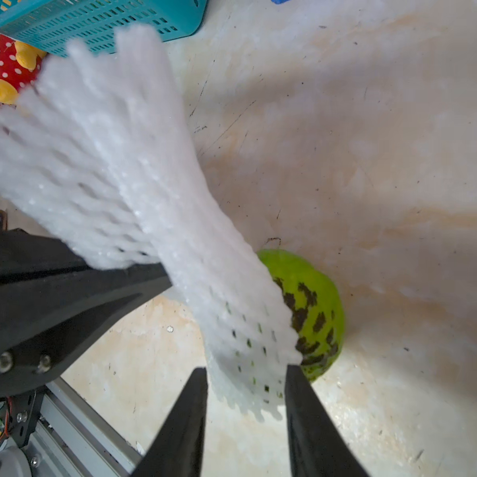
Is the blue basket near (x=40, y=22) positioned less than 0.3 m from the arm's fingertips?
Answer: no
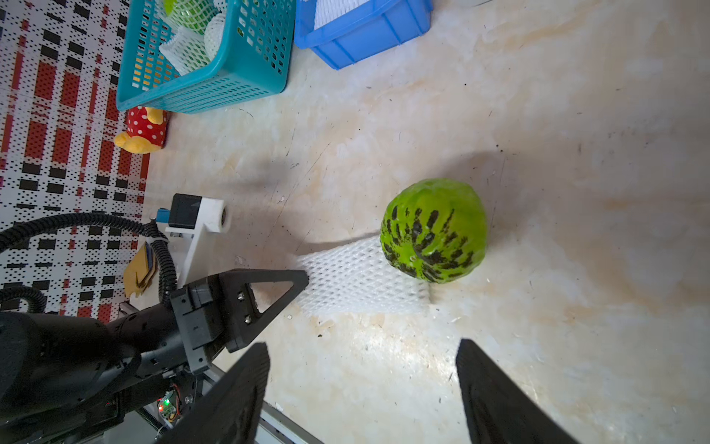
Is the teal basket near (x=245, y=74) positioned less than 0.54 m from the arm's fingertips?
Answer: yes
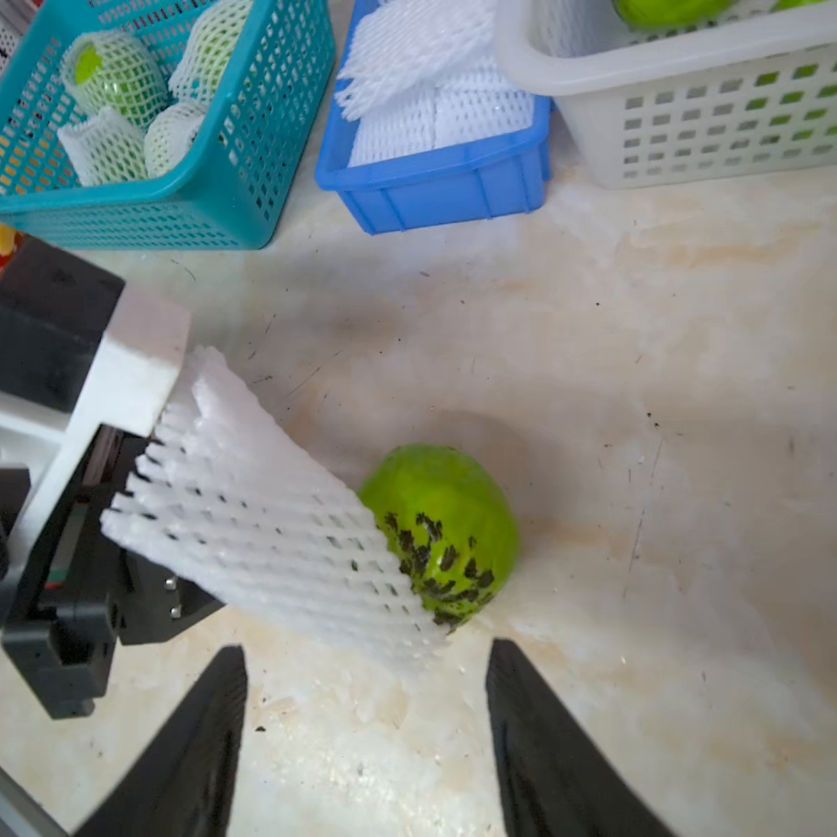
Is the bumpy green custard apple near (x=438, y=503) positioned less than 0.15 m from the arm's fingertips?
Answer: yes
